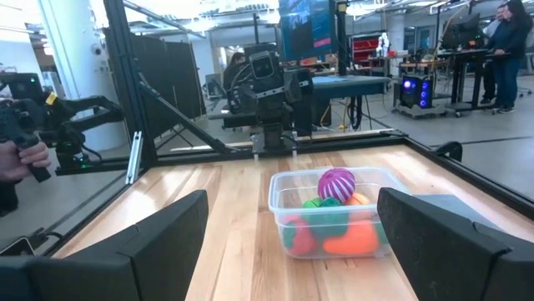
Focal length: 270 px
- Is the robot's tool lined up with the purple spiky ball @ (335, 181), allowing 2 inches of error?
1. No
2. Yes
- 1. No
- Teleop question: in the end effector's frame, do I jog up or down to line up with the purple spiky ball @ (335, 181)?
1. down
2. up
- 1. down
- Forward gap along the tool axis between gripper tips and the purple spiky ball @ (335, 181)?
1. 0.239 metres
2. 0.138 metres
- 1. 0.239 metres
